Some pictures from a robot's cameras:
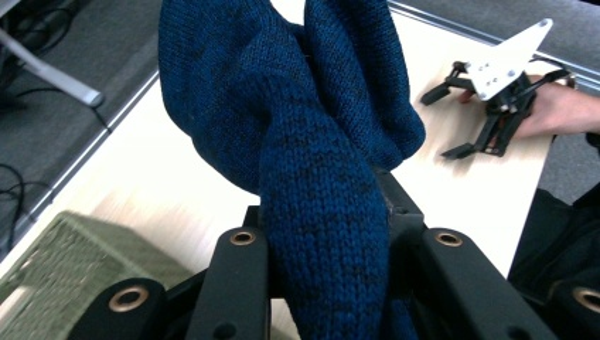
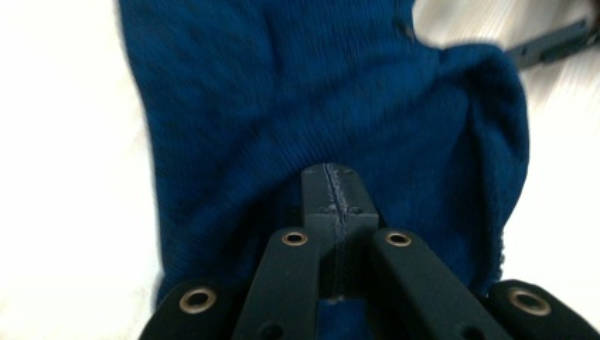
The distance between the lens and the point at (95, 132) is 17 cm.
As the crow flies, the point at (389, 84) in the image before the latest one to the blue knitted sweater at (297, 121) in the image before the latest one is 5 cm.
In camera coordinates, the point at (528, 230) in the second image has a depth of 18 cm.
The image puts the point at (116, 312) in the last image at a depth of 15 cm.
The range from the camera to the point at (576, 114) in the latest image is 20 cm.
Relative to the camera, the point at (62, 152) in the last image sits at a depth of 17 cm.
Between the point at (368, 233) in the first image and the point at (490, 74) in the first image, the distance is 36 cm.
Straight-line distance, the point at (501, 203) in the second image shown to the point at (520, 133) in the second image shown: 4 cm.
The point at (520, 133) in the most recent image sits 17 cm from the camera.
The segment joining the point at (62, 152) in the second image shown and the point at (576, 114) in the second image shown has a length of 32 cm.
